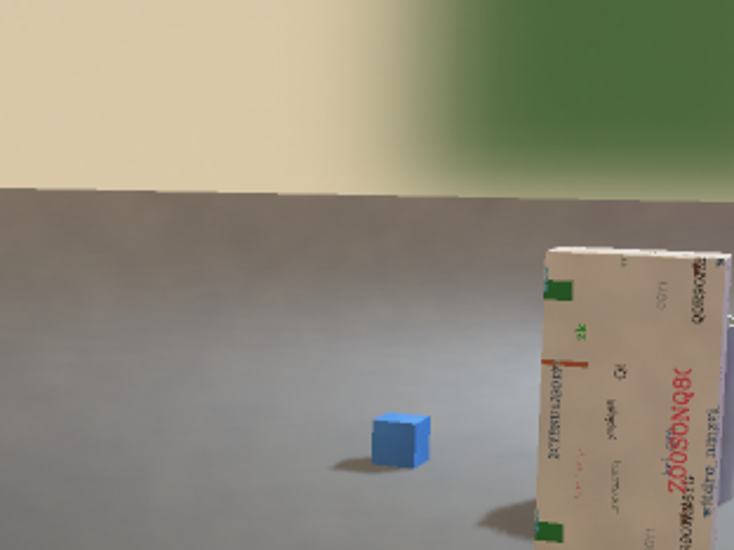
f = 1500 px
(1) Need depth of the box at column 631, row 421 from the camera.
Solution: ~0.732 meters
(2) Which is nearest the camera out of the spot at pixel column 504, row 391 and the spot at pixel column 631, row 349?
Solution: The spot at pixel column 631, row 349
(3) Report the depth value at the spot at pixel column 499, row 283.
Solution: ~2.274 meters
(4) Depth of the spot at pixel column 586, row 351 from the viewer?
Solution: ~0.736 meters
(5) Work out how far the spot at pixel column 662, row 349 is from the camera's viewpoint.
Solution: ~0.724 meters
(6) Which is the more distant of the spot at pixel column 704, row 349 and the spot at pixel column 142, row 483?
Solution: The spot at pixel column 142, row 483
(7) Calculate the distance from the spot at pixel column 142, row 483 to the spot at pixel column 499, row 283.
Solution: ~1.367 meters
